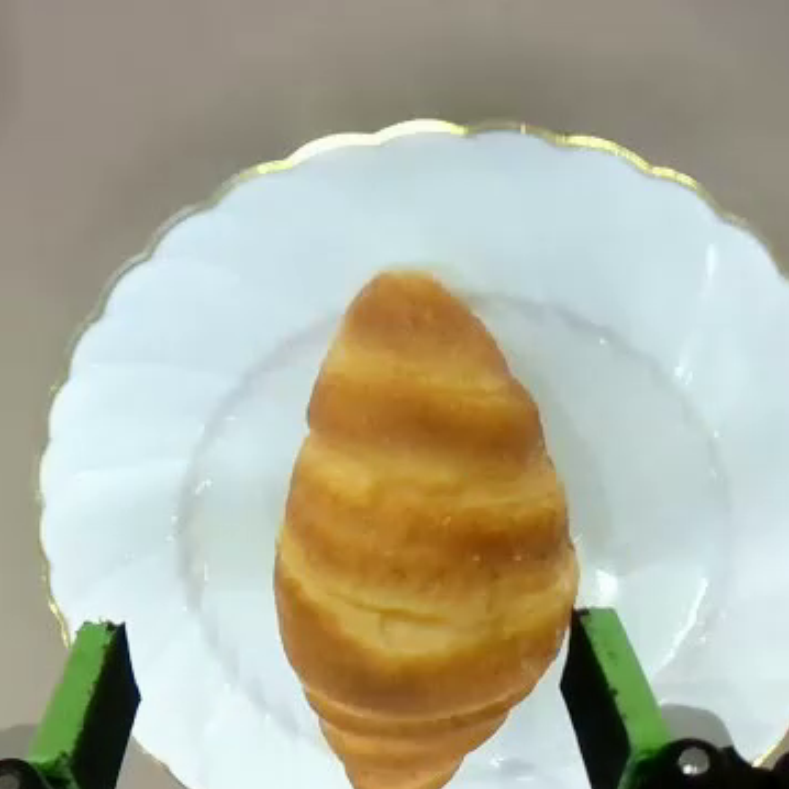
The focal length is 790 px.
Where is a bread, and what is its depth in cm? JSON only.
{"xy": [420, 535], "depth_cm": 15.3}
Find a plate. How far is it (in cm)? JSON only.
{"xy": [704, 379], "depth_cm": 16.4}
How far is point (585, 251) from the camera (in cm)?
15.9
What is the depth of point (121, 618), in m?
0.216
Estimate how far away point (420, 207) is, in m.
0.162
